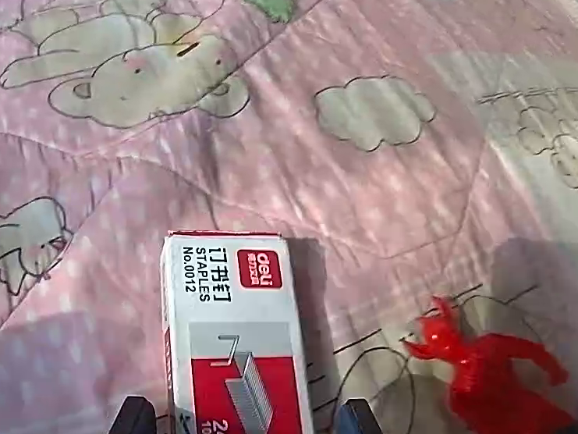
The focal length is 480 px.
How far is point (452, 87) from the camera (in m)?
0.228
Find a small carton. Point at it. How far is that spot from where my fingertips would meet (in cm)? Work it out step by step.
Where the fingertips would meet: pixel (244, 410), depth ≈ 13.1 cm
Small carton: pixel (239, 405), depth ≈ 12.5 cm
Ahead = object depth - fingertip depth = 12.5 - 13.1 = -0.6 cm
Right of the fingertips ≈ -0.1 cm
Down from the fingertips ≈ -0.3 cm
Distance = sqrt(ahead^2 + right^2 + down^2) = sqrt((-0.6)^2 + (-0.1)^2 + (-0.3)^2) = 0.7 cm
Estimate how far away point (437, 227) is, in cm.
18.0
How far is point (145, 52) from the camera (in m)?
0.198
